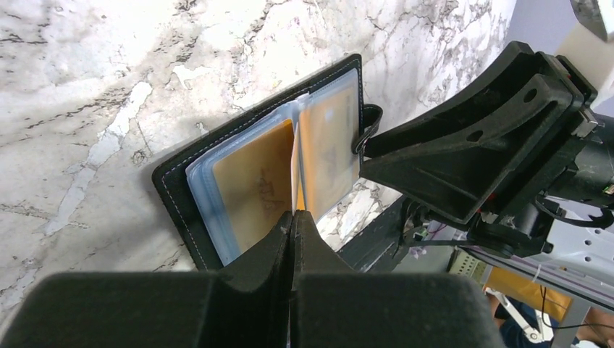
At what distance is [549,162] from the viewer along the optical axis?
17.1 cm

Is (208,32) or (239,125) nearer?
(208,32)

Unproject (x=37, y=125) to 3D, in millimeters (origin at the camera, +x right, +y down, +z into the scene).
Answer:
(-85, -17, 97)

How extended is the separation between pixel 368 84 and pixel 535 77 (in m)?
0.109

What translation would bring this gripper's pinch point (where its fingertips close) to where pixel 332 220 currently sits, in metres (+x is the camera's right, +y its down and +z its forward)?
(0.026, 0.018, 0.119)

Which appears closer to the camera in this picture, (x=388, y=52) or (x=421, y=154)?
(x=421, y=154)

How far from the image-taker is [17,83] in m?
0.090

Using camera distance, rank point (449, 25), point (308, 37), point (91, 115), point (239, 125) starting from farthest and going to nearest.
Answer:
point (449, 25) → point (308, 37) → point (239, 125) → point (91, 115)

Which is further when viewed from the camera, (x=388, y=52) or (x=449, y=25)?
(x=449, y=25)

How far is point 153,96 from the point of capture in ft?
0.397

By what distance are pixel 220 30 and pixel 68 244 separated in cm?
10.3

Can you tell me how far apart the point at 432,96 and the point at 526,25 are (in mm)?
356

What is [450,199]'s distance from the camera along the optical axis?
0.211m

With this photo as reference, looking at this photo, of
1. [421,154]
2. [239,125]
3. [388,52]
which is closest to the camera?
[239,125]

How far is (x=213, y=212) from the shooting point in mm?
149

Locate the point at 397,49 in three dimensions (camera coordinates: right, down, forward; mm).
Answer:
(73, -107, 259)

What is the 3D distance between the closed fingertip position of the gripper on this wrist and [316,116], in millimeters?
69

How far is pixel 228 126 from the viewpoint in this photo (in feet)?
0.485

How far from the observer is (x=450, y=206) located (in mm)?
213

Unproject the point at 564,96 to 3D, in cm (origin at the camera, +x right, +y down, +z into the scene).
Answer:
(12.3, -4.0, 15.0)

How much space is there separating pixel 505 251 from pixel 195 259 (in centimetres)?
37.3

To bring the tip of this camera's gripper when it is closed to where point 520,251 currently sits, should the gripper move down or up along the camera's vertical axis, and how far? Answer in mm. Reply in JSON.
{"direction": "down", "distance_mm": 70}

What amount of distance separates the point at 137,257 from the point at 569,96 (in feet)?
0.708

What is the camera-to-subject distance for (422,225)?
44.3 centimetres

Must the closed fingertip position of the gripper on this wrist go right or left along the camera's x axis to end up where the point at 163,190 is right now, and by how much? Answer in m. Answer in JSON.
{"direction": "left", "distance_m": 0.053}

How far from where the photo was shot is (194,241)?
14.9 cm

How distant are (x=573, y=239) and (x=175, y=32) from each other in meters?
0.442
